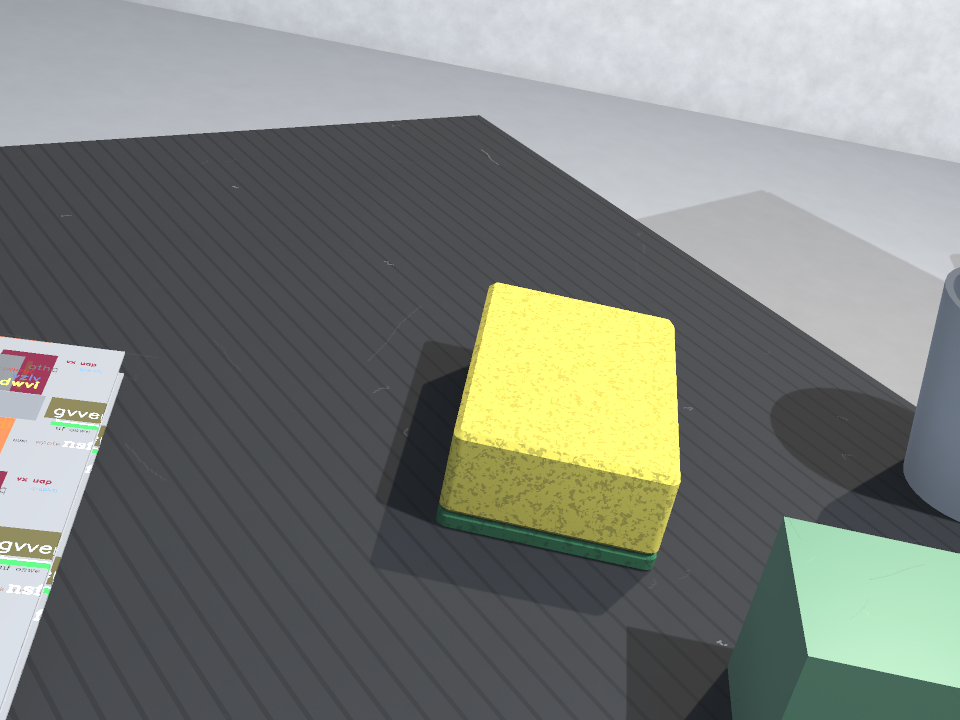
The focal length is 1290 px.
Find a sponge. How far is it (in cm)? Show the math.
Location: (566, 429)
Edges: (461, 402), (678, 449)
Apparent span = sqrt((678 - 461)^2 + (449 - 402)^2) = 222 px
Physical span: about 7.2 cm
Distance = focal length * physical span / apparent span = 1290 * 7.2 / 222 = 41.8 cm
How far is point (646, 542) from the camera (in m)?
0.416
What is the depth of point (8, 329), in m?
0.477
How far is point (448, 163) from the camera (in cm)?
69.8
